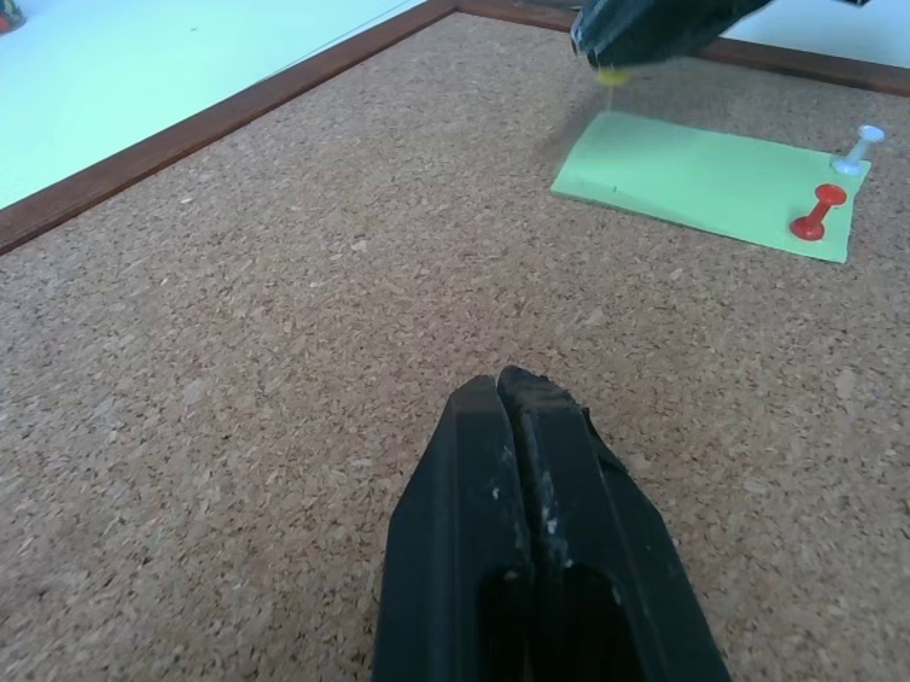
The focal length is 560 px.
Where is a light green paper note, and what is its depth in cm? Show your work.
Location: (731, 185)
Edges: (574, 148), (852, 212)
Size in the image = sqrt((852 - 574)**2 + (212 - 148)**2) = 285 px
Actual size ~ 7.7 cm
Depth = focal length * actual size / size in the image = 560 * 7.7 / 285 = 15.1 cm
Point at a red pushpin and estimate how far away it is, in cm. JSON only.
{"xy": [806, 228], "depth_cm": 13.8}
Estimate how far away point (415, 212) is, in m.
0.152
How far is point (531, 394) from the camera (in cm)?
9.0
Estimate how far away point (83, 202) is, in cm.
15.9
